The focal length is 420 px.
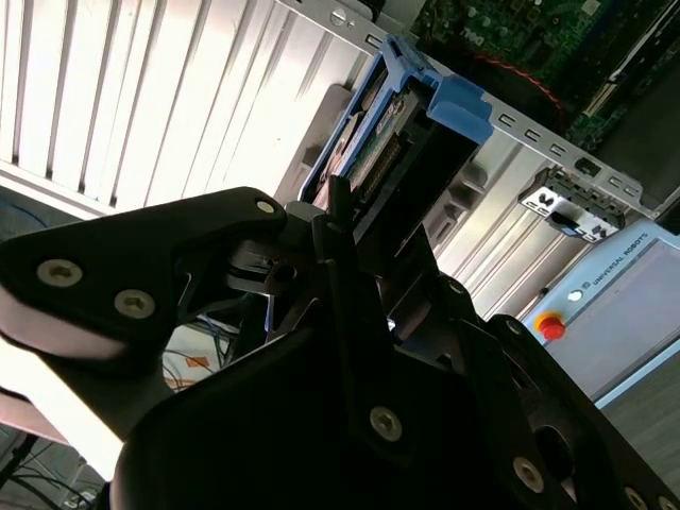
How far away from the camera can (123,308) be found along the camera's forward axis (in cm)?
6.9

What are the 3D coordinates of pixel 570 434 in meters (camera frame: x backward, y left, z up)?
(-0.096, -0.053, -0.042)

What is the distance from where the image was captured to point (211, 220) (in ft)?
0.32

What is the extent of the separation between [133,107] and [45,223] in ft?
4.39

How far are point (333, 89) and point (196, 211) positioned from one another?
0.38m

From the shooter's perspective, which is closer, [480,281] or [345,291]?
[345,291]

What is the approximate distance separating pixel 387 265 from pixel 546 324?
0.46 m

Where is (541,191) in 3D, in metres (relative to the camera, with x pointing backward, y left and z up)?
(-0.351, -0.170, 0.051)

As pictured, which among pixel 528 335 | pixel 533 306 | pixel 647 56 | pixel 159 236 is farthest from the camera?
pixel 533 306

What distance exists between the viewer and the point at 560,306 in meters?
0.53

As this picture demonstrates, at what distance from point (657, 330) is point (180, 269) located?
67.1 centimetres

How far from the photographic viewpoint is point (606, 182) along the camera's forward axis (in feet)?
1.00

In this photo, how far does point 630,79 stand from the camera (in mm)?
405

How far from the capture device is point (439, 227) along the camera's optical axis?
1.611ft

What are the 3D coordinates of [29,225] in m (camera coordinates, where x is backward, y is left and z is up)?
(-1.513, 1.127, 0.098)

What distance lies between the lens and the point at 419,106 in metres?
0.13

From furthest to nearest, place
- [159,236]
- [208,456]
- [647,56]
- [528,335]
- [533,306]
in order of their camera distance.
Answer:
[533,306] > [647,56] > [528,335] > [159,236] > [208,456]

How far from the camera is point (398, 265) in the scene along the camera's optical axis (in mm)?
141

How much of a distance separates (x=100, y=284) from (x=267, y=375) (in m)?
0.03

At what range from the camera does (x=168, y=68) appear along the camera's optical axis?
1.442ft

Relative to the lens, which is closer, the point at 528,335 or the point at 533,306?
the point at 528,335

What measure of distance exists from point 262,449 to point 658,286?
0.61 m

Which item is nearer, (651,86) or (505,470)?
(505,470)
